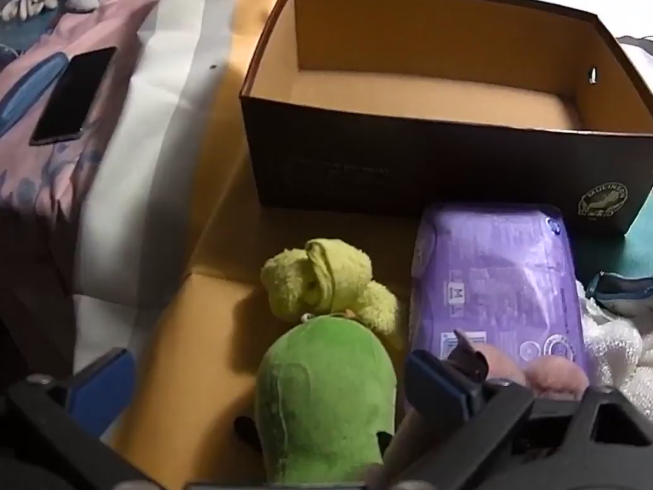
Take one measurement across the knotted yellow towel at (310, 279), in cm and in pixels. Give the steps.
Physical size ≈ 9.0 cm
Edges: (262, 268), (398, 301)
Size in the image = sqrt((398 - 262)^2 + (301 - 268)^2) = 140 px
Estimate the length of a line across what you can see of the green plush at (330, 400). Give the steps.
Physical size ≈ 7.1 cm
Edges: (256, 400), (395, 400)
Size in the image = 395 - 256 = 139 px
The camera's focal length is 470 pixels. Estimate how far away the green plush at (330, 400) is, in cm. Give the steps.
Depth = focal length * physical size / size in the image = 470 * 7.1 / 139 = 24.0 cm
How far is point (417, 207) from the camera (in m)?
0.342
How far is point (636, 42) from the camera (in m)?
0.496
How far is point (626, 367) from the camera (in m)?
0.208
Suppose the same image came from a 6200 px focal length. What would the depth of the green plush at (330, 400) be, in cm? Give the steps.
Depth = focal length * physical size / size in the image = 6200 * 7.1 / 139 = 316.7 cm
